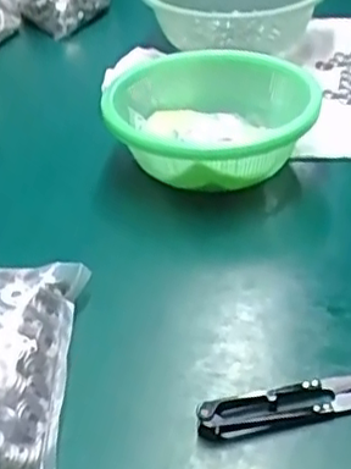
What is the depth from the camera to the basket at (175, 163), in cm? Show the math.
Opposite edges: (101, 111), (320, 111)
Physical size across the view ~ 17.3 cm
Size in pixels = 320 - 101 = 219 px
Focal length ~ 740 px
Distance = focal length * physical size / size in pixels = 740 * 17.3 / 219 = 58.5 cm
